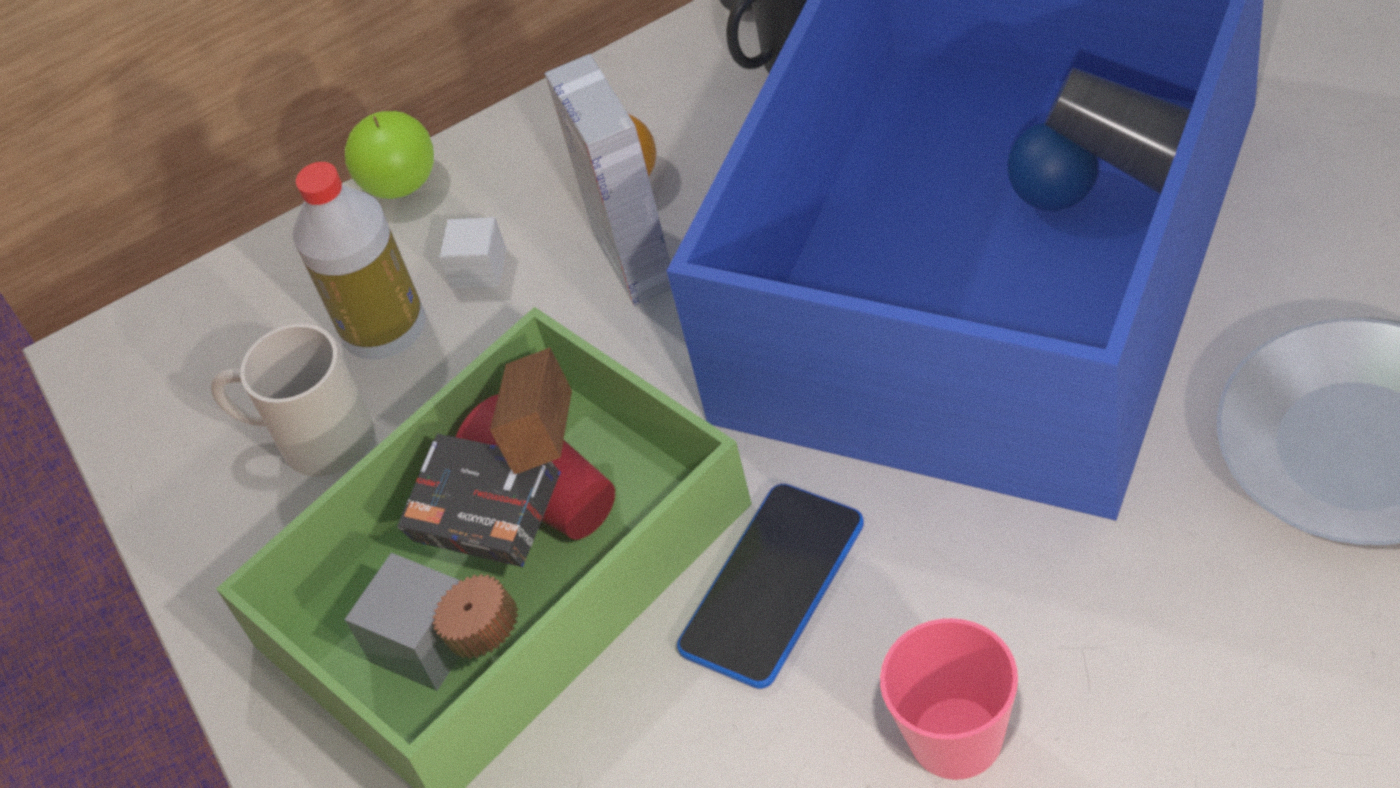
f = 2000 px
Input: How far from the cup near (951, 694) is pixel (849, 174)?
Output: about 0.47m
Input: How far from the mug near (310, 418) is the ball near (1050, 169)?
Output: about 0.56m
Input: How far from pixel (825, 245) is the box near (611, 177)?
Output: about 0.20m
